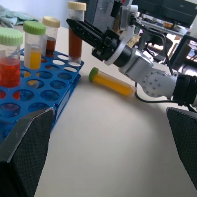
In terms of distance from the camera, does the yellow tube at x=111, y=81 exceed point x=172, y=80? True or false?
true
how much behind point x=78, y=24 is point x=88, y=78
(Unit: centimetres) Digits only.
11.4
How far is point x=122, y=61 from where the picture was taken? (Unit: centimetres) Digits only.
33.5
